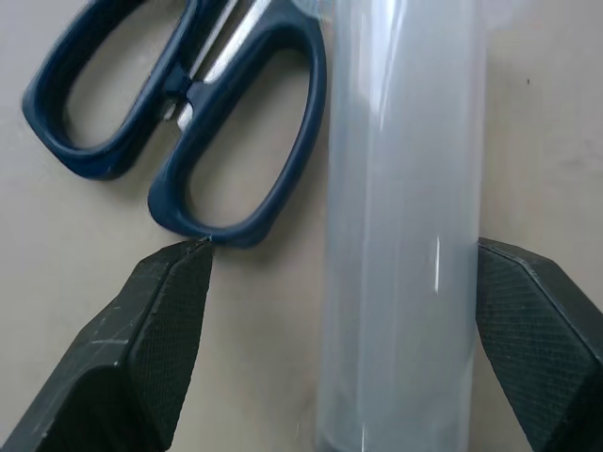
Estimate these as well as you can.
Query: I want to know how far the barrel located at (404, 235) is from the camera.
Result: 7.6 cm.
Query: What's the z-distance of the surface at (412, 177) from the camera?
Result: 7.7 cm.
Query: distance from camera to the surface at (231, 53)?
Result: 10.7 cm.
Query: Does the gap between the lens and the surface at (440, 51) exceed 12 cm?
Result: No.
